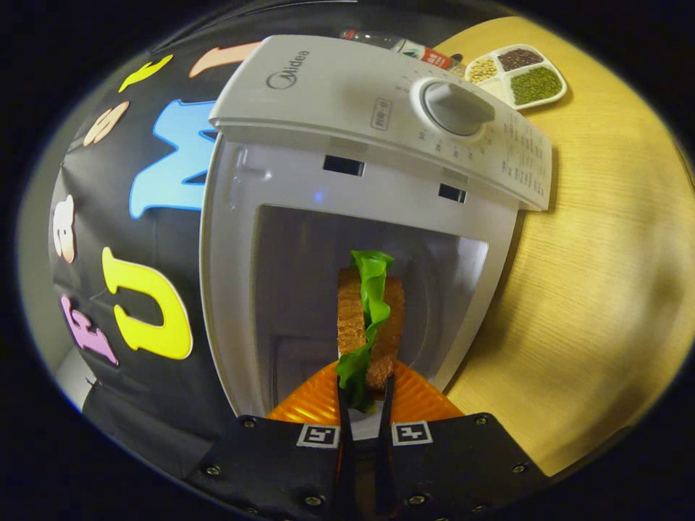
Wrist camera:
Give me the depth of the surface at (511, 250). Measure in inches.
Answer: Roughly 7.1 inches.
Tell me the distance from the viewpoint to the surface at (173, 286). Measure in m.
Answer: It's 0.394 metres away.
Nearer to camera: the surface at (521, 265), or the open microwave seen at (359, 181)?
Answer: The open microwave seen at (359, 181) is in front.
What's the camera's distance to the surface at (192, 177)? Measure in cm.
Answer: The camera is 36.3 centimetres from the surface at (192, 177).
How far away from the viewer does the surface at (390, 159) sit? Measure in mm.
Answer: About 109 millimetres.
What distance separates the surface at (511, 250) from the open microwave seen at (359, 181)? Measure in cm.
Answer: Just about 16.5 centimetres.
